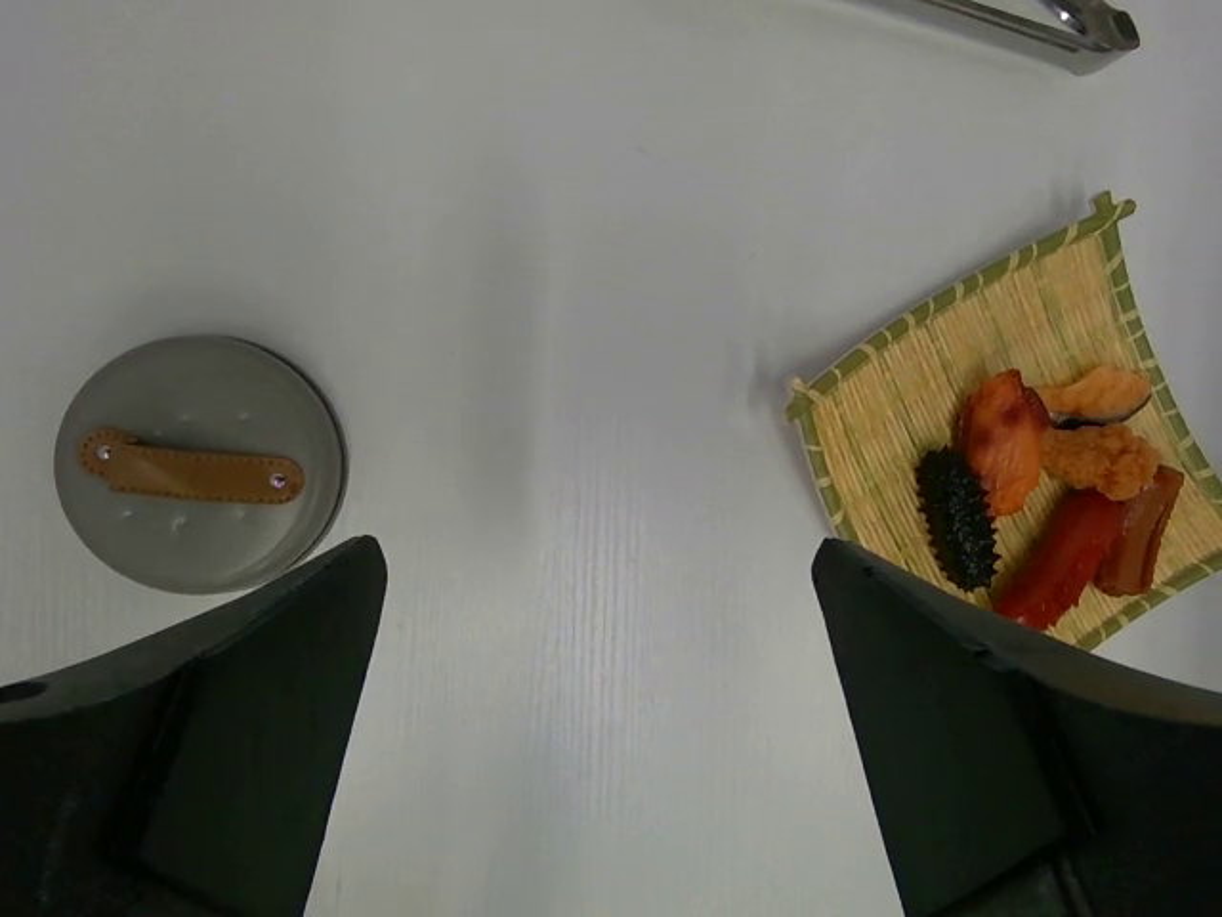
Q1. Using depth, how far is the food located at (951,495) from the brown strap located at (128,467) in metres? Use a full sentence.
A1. The real-world distance between the food located at (951,495) and the brown strap located at (128,467) is approximately 0.363 m.

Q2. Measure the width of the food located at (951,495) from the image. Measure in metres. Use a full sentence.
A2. For the food located at (951,495), the width is 0.029 m.

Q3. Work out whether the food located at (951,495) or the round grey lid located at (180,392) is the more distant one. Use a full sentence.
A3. Seen from the camera, of the food located at (951,495) and the round grey lid located at (180,392) the further one is the food.

